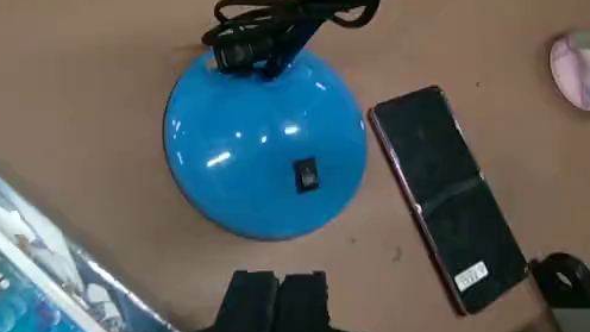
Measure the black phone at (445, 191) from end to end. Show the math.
Physical span ≈ 16.8 cm
Edge pixels: (398, 96), (498, 297)
Span in pixels = √((498 - 398)² + (297 - 96)²) = 225 px
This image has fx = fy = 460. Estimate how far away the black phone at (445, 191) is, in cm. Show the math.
Distance from the camera = focal length × physical span / span in pixels = 460 × 16.8 / 225 = 34.3 cm
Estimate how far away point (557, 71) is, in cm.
44.5
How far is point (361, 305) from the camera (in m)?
0.306
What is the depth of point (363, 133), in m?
0.332
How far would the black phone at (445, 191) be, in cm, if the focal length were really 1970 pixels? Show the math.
Distance from the camera = focal length × physical span / span in pixels = 1970 × 16.8 / 225 = 147.1 cm
